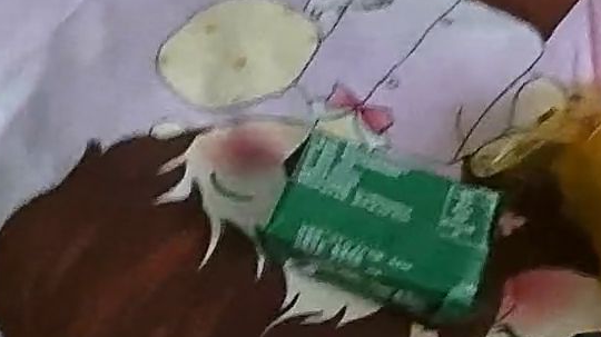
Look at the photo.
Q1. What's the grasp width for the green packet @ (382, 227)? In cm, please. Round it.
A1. ~4cm

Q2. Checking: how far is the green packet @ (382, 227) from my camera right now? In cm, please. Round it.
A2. ~21cm

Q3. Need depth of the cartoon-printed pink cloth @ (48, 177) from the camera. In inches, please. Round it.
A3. ~10in

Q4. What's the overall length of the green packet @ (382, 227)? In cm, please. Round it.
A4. ~7cm

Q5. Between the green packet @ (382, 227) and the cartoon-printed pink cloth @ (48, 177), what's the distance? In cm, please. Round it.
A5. ~13cm

